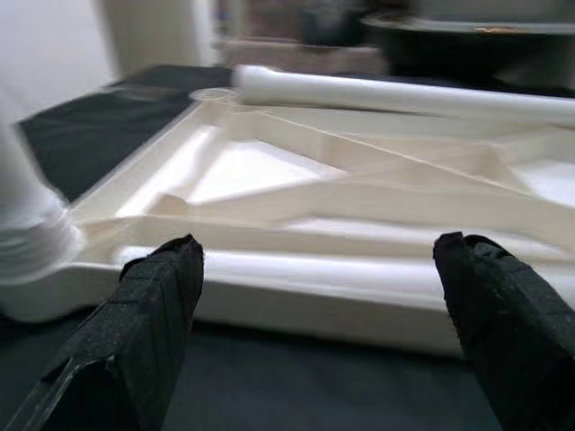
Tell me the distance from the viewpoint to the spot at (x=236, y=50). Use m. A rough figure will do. Roughly 1.01 m.
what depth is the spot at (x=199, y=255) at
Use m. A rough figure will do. Roughly 0.10 m.
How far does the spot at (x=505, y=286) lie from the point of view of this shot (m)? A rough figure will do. Roughly 0.07 m.
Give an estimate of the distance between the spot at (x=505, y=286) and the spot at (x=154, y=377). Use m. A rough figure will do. Roughly 0.07 m.
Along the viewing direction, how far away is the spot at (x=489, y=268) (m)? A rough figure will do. Roughly 0.08 m.
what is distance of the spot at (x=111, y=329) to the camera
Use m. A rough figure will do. Roughly 0.06 m.
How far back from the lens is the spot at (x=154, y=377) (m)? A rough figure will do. Roughly 0.07 m.
